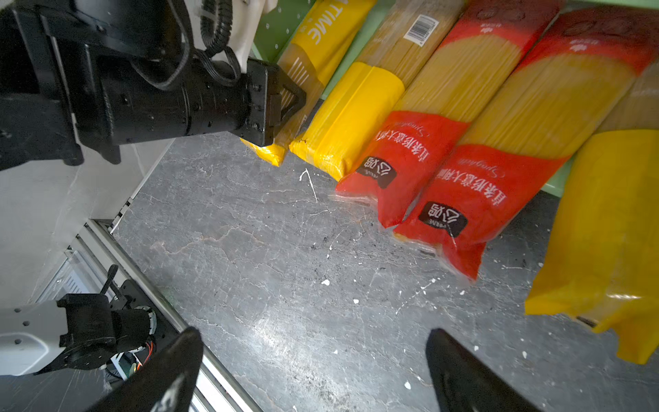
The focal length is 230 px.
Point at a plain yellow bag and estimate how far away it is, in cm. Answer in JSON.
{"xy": [369, 89], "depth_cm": 25.7}
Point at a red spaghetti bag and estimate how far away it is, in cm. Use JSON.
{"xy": [499, 27], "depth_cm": 23.8}
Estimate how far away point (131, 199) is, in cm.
55.7
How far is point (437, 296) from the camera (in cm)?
31.7
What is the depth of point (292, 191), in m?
0.426
